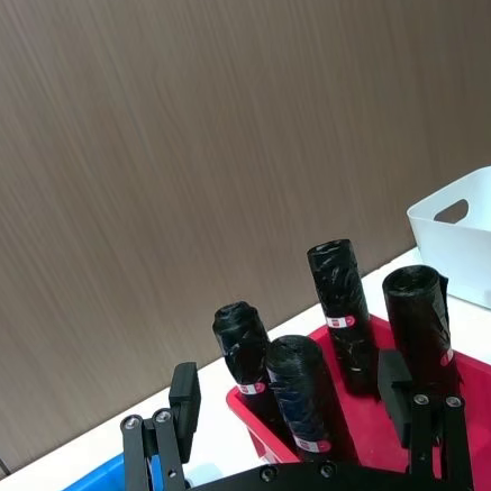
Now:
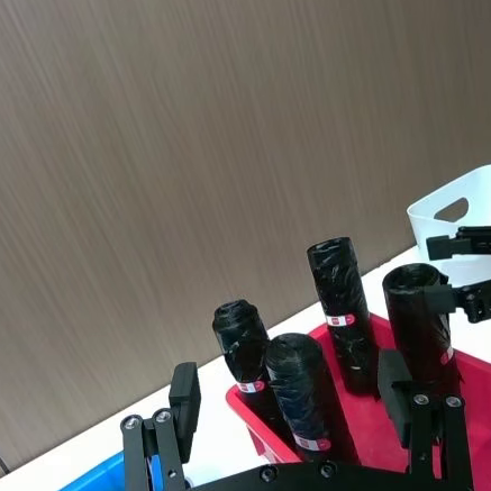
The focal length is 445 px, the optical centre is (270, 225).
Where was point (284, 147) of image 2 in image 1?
[284, 149]
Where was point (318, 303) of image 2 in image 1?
[318, 305]
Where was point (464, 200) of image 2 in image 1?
[464, 202]
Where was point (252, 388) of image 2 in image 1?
[252, 389]
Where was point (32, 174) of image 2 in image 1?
[32, 176]
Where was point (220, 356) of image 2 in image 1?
[221, 358]
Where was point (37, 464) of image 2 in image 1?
[38, 465]
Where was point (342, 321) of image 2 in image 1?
[342, 323]
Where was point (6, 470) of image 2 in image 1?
[7, 471]
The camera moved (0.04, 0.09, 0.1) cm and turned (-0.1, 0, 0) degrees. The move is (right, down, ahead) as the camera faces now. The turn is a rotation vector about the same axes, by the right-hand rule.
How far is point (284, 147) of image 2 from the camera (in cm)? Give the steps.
In image 1: (284, 149)
Lens distortion: small
With the camera's turn undone = (284, 149) rotated by (0.1, 0, 0) degrees = (284, 148)
Shift in y = 148 − 147 = 1 px, too small to triangulate
Estimated depth ≈ 59.4 cm
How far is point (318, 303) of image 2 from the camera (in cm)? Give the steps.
In image 1: (318, 305)
Lens distortion: small
With the camera's turn undone = (318, 305) rotated by (0.1, 0, 0) degrees = (318, 304)
Shift in y = 304 − 303 = 1 px, too small to triangulate
Estimated depth ≈ 66.7 cm
